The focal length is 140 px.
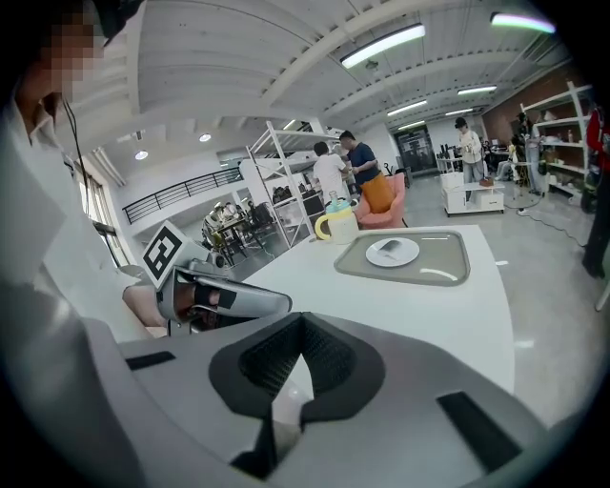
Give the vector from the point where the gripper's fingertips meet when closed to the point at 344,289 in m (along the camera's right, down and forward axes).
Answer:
(0.115, 0.074, 0.278)

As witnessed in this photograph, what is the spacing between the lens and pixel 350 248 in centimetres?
56.6

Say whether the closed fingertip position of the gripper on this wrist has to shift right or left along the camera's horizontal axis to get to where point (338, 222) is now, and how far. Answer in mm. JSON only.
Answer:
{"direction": "right", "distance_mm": 144}

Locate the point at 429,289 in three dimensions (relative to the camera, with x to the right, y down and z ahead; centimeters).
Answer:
(27.3, 10.1, 25.4)

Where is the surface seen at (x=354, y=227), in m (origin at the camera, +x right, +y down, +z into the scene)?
(0.208, -0.069, 0.602)

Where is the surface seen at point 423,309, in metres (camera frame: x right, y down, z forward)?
(0.233, 0.130, 0.225)

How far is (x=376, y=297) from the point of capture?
0.310 metres

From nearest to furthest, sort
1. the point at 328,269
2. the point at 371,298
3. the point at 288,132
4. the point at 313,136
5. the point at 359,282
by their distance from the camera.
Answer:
the point at 371,298 < the point at 359,282 < the point at 328,269 < the point at 288,132 < the point at 313,136

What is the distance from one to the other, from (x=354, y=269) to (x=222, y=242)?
2714mm

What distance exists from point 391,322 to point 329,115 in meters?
4.473

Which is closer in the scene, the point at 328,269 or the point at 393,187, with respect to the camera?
the point at 328,269

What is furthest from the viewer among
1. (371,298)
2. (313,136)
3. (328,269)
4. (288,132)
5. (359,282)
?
(313,136)

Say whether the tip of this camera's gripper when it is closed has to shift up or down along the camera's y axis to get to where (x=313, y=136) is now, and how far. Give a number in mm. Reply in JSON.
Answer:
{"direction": "up", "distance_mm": 1740}

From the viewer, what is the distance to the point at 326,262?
55.6 centimetres

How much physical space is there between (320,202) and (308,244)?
1363 mm

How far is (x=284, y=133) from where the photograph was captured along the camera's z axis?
1.580 m

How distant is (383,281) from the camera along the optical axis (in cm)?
34.3

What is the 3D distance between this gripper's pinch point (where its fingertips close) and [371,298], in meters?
0.276

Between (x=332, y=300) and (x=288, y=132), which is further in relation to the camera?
(x=288, y=132)

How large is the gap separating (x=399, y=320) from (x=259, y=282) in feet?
1.757

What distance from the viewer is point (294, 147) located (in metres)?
2.194

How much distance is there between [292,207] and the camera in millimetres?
2040

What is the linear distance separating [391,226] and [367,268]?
5.274 ft

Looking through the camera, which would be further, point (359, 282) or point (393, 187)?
point (393, 187)

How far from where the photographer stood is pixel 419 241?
418mm

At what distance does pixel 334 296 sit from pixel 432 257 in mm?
300

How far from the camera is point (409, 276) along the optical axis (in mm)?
314
